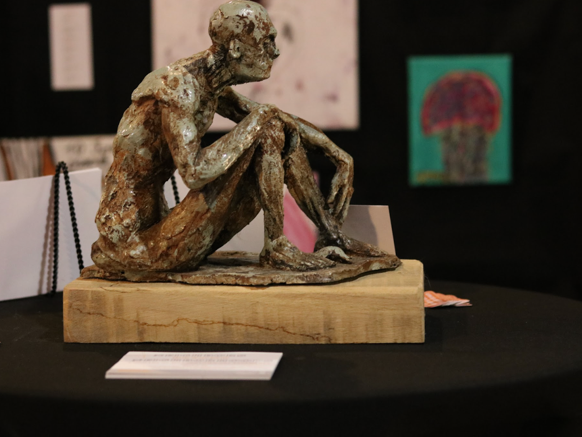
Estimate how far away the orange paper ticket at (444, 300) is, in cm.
255.5
